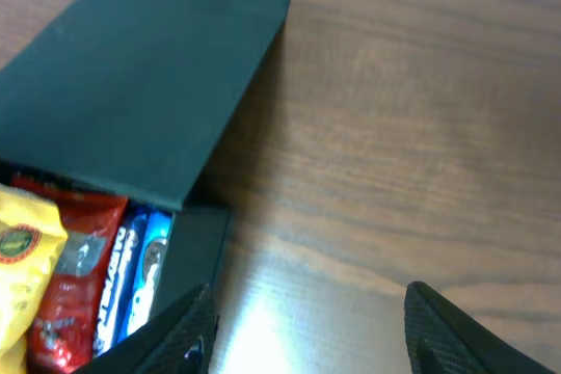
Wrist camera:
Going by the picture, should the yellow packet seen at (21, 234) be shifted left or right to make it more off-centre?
Left

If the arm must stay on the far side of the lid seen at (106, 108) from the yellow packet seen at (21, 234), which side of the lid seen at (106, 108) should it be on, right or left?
Right

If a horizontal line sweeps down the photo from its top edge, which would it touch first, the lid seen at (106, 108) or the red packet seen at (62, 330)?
The lid

